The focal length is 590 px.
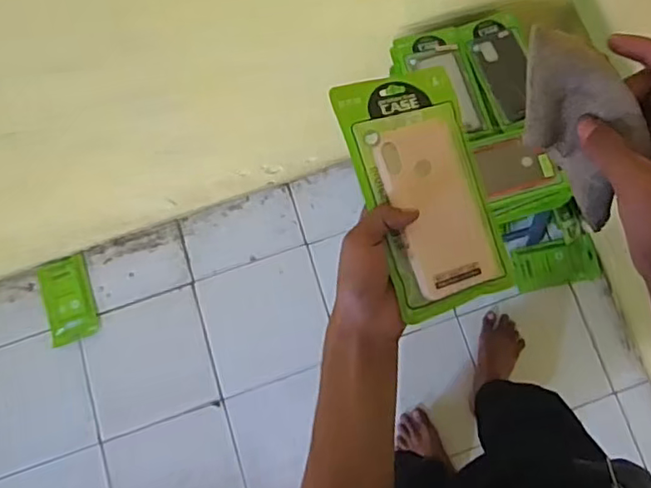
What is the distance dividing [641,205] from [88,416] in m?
1.546

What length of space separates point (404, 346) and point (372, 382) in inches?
42.33

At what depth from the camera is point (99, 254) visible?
1.667 metres

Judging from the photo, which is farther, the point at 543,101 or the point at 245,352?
the point at 245,352

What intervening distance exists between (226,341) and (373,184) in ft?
3.813

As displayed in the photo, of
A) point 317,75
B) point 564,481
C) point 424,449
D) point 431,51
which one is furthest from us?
point 424,449

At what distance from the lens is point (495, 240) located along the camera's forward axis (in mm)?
514

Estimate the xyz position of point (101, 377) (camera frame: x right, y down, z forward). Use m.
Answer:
(-0.543, 0.325, 1.614)

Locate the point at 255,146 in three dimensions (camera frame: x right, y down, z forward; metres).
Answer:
(-0.156, -0.231, 1.400)

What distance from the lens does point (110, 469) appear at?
1594mm

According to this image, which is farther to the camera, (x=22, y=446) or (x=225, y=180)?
(x=22, y=446)

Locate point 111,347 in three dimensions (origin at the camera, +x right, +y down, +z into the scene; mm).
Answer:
(-522, 251, 1618)

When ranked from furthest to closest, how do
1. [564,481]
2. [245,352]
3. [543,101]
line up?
[245,352] → [564,481] → [543,101]

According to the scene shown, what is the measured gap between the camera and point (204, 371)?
62.38 inches

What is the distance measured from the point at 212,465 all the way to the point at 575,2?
1.361 meters

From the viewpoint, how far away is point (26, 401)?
1649mm

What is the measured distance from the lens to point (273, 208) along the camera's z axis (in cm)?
162.0

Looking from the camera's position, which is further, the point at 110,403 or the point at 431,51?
the point at 110,403

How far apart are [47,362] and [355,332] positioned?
4.476 ft

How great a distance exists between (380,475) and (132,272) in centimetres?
129.2

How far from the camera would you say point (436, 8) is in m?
0.973

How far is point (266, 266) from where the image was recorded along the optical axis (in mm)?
1606

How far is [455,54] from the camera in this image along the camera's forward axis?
3.122ft
